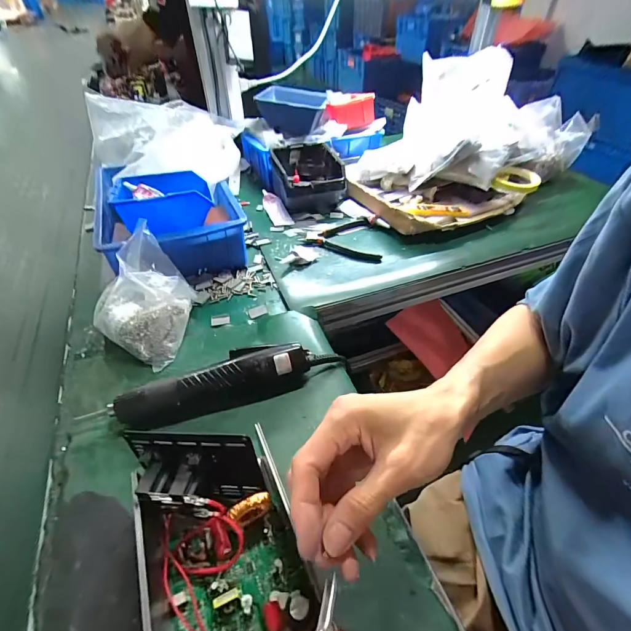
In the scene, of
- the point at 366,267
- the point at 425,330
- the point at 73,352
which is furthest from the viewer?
the point at 425,330

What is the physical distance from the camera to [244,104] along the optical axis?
0.690 meters

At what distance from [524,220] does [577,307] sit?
1.304ft

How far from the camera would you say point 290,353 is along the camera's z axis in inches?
14.95

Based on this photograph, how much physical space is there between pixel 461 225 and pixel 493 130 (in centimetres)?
44.1

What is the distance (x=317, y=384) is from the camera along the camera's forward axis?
0.397m

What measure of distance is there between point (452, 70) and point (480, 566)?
37.09 inches

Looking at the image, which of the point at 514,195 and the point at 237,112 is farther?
the point at 237,112

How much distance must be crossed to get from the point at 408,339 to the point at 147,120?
0.888m

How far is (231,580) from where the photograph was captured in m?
0.257

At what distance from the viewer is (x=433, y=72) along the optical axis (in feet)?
2.611

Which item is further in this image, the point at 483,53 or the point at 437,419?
the point at 483,53

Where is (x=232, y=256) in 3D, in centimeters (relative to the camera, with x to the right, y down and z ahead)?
(-12.6, -9.0, 53.0)

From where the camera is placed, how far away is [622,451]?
0.248 meters

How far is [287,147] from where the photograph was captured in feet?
2.287

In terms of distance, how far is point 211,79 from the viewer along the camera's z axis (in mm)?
672

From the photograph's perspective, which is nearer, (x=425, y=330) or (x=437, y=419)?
(x=437, y=419)

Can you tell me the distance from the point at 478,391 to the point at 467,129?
2.779ft

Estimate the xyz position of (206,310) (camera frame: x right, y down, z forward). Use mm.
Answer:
(-150, -6, 478)

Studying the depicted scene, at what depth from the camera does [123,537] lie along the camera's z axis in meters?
0.285

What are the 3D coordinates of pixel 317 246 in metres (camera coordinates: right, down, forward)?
(0.003, -0.116, 0.583)

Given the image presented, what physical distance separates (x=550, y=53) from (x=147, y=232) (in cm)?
257.0

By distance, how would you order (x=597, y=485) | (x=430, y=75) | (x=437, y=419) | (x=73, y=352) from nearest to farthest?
(x=437, y=419), (x=597, y=485), (x=73, y=352), (x=430, y=75)
